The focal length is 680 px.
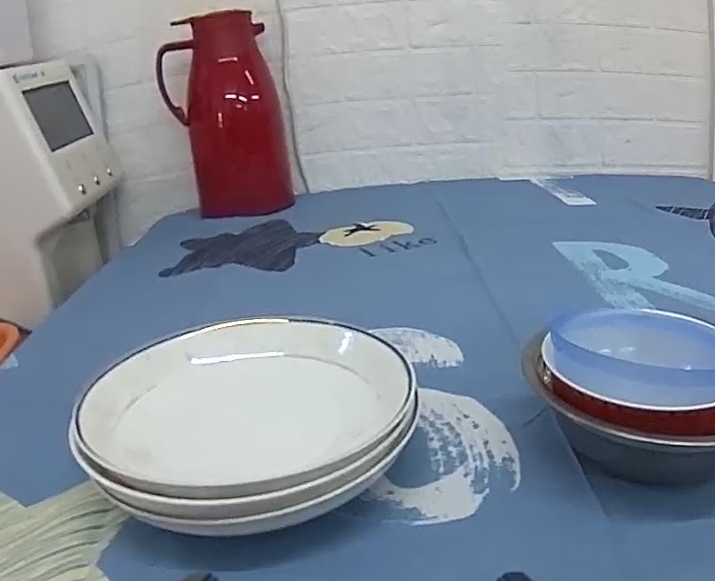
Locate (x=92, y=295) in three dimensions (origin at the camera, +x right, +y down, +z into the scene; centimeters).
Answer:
(-27.9, -0.3, 68.7)

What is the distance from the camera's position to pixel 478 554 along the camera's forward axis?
0.27m

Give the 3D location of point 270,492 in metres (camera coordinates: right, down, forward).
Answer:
(-0.036, 0.081, 0.267)

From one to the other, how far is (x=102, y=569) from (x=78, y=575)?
1.3 cm

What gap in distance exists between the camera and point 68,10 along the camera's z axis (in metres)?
0.95

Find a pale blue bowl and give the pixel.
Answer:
(646, 353)

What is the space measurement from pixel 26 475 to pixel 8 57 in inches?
27.15

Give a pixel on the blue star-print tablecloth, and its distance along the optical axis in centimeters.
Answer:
(532, 544), 27.6 centimeters

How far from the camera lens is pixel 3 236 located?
0.83 m

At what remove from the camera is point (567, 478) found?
12.53 inches

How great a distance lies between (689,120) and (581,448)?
89.4cm

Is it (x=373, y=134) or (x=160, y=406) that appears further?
(x=373, y=134)

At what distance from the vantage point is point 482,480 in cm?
32.7

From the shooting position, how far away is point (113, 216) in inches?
42.01

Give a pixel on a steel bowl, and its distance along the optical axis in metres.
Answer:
(669, 444), 0.268 metres

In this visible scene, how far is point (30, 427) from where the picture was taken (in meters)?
0.42

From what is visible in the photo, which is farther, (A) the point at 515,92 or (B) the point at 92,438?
(A) the point at 515,92

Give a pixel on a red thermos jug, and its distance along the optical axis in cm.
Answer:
(236, 120), 91.6 cm

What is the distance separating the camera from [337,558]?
0.919 feet

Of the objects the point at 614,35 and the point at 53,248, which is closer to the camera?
the point at 53,248

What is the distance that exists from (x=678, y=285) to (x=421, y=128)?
56.3 centimetres
